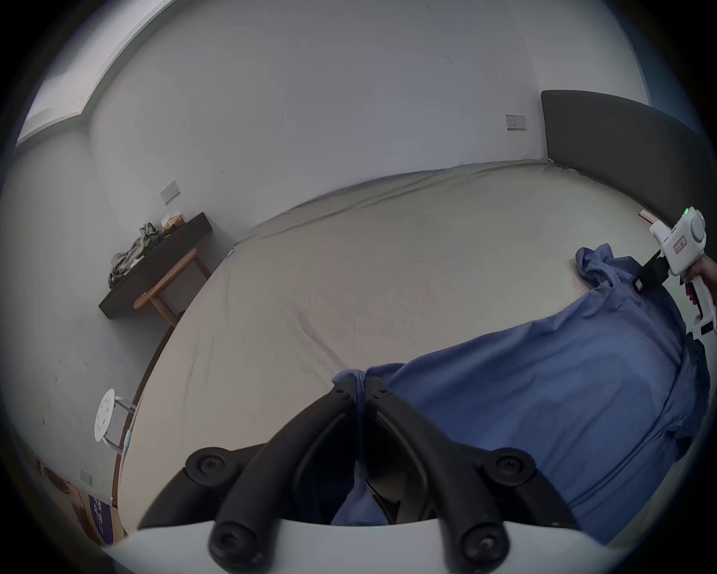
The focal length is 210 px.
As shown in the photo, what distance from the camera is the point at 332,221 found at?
2.462 feet

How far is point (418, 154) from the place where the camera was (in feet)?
3.16

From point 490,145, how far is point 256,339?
1.45 metres

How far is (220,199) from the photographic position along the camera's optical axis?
1029 millimetres

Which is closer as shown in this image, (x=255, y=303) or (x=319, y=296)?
(x=319, y=296)

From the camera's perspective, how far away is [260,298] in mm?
490

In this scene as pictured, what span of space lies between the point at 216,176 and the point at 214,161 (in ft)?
0.30

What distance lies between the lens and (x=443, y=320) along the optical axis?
0.29 meters

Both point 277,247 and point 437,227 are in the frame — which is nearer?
point 437,227

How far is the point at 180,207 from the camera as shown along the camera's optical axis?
100.6cm

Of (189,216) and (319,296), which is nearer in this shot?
(319,296)

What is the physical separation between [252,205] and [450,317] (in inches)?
47.79

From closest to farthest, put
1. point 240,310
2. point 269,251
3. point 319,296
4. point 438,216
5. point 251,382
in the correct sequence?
point 251,382 → point 319,296 → point 240,310 → point 438,216 → point 269,251

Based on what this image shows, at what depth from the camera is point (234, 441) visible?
0.22 meters

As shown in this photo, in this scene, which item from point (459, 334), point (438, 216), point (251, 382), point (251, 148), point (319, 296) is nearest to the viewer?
point (459, 334)

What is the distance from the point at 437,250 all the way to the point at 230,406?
1.614 feet

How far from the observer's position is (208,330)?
0.45m

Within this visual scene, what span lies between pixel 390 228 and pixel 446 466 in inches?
22.47

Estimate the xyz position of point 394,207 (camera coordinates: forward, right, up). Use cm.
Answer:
(68.5, 12.3, 27.3)

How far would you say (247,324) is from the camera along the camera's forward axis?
422mm

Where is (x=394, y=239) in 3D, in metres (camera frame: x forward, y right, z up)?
(0.518, 0.090, 0.122)

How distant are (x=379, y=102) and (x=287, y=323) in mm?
1094

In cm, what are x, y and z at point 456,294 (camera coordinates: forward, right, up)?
(32.3, 16.0, -1.1)
